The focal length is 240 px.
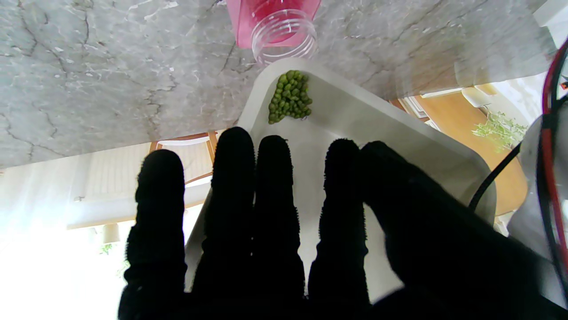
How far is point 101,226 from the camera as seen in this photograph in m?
0.497

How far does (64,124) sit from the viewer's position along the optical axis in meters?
0.432

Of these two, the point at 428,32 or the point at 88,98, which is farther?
the point at 428,32

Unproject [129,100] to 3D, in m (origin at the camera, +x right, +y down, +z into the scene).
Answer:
(-0.252, -0.105, 0.410)

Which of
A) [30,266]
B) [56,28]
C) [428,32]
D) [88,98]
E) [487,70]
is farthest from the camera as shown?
[487,70]

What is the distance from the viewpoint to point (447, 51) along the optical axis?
1.620ft

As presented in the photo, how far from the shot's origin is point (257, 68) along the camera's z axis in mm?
407

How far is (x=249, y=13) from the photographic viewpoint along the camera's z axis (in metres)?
0.168

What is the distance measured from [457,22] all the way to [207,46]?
416mm

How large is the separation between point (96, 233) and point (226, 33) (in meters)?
0.471

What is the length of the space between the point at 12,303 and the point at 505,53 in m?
1.143

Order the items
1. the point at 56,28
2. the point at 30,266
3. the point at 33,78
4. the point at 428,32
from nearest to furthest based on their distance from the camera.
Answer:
the point at 56,28 → the point at 33,78 → the point at 428,32 → the point at 30,266

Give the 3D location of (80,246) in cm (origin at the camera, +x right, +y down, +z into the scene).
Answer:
(-39.3, 16.8, 47.5)

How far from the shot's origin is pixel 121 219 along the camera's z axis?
51.1cm

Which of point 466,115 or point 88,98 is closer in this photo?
point 88,98

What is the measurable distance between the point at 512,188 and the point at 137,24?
0.788m

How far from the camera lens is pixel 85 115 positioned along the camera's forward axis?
420 millimetres

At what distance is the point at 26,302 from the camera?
42.3 cm

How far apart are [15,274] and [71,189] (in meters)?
0.174

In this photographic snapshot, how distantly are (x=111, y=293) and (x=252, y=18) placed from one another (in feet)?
1.768

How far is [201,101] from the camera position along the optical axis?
18.30 inches

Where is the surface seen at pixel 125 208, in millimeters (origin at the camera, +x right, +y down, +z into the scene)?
(-329, 100, 521)

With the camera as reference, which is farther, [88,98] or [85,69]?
[88,98]
